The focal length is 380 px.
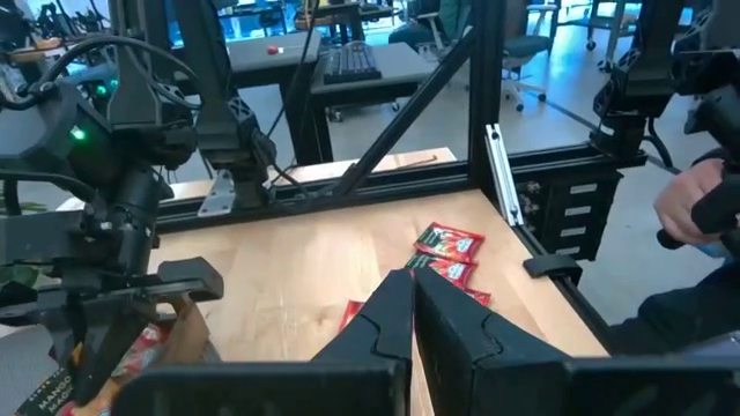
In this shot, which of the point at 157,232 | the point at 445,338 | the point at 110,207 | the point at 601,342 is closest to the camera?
the point at 445,338

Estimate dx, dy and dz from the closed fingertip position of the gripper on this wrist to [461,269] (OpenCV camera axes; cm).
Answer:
(9.2, 4.7, 32.1)

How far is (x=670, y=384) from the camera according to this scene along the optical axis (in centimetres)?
3.5

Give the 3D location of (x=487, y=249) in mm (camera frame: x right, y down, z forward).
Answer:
(143, 46, 469)

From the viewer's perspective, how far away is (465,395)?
6.3 cm

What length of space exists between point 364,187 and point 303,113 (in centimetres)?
51.1

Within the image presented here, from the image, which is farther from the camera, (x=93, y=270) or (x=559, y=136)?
(x=559, y=136)

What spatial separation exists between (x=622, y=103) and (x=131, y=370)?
2.286 ft

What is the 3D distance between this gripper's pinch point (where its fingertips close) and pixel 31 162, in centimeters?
28.7

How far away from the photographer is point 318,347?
1.204 feet

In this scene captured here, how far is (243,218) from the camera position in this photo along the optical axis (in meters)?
0.58

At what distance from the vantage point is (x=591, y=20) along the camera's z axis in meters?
3.83

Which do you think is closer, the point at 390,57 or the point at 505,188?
the point at 505,188

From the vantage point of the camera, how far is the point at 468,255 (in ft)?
1.49

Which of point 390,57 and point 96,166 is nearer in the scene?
point 96,166

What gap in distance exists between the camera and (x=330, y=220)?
56.3 cm

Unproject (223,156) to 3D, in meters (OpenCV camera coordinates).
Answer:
(-0.215, -0.080, 0.537)

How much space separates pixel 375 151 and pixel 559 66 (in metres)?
4.46

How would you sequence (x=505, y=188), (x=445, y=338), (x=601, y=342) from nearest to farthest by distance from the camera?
(x=445, y=338), (x=601, y=342), (x=505, y=188)

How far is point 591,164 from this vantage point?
59.2 cm

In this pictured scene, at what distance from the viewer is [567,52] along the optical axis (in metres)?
4.63

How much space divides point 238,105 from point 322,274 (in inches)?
10.32

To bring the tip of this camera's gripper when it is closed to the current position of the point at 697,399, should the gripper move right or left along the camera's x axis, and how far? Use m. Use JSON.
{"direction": "right", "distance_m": 0.021}

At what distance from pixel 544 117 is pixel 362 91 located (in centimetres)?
238.5

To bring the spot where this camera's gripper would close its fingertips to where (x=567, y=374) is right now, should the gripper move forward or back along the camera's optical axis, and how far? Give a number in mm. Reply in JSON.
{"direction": "back", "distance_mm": 74}

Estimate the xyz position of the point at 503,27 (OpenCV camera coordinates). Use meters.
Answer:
(0.169, -0.240, 0.481)

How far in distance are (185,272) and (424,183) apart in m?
0.40
